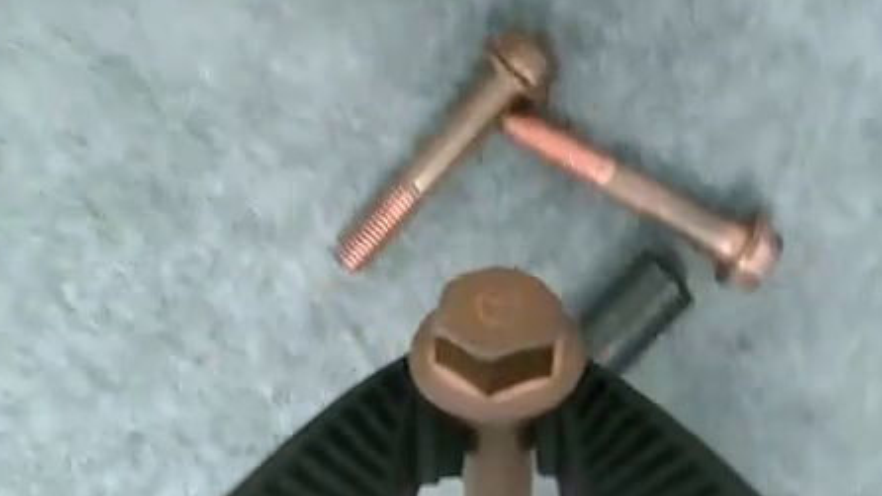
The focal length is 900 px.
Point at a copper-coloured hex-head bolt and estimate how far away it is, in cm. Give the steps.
Location: (521, 76)
Edge pixels: (387, 242), (537, 40)
Apparent size = sqrt((537 - 387)**2 + (242 - 40)**2) = 252 px
True size ~ 5.8 cm
Depth = focal length * true size / apparent size = 900 * 5.8 / 252 = 20.7 cm
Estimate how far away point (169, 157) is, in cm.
21.0
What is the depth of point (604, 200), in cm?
21.9
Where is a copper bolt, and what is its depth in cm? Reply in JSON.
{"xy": [746, 248], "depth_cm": 20.3}
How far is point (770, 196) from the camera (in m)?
0.220
